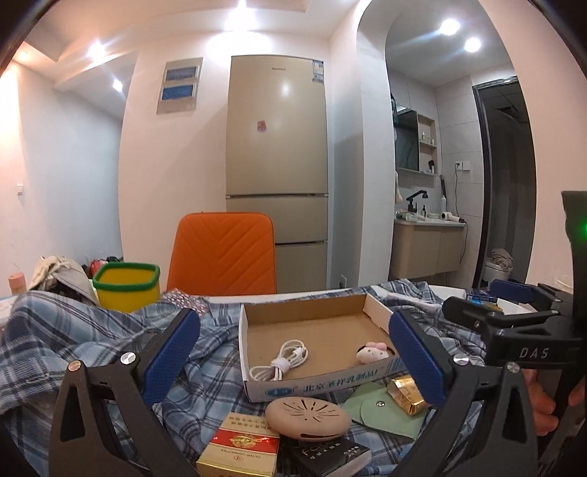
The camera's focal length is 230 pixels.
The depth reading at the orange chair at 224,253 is 0.681 meters.
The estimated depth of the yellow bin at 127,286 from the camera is 0.308 meters.
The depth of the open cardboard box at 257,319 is 0.380 meters.
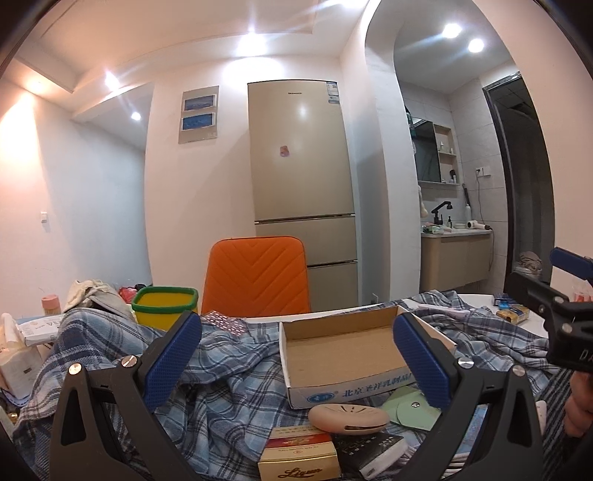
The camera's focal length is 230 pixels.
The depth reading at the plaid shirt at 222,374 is 0.249 meters.
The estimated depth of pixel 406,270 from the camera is 1.318 meters.
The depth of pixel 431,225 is 1.363 meters.
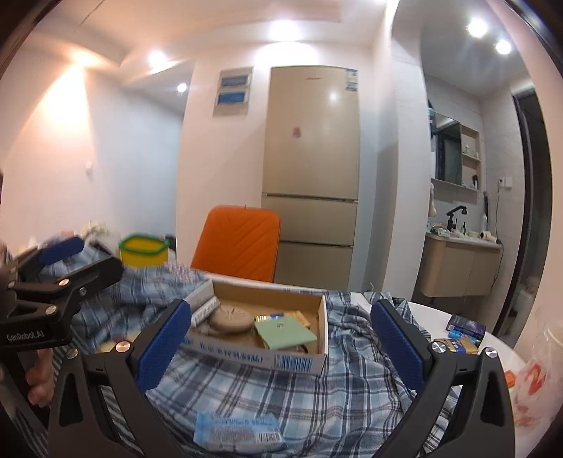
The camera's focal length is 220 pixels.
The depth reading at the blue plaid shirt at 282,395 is 0.213 meters.
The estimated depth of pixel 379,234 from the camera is 1.404 meters.
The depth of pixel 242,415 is 0.177 meters.
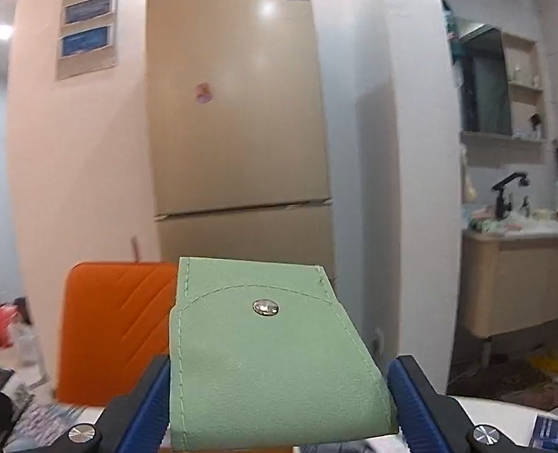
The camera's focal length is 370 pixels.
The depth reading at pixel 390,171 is 1.246 meters.
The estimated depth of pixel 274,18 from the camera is 1.003 meters.
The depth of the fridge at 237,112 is 1.031 meters.
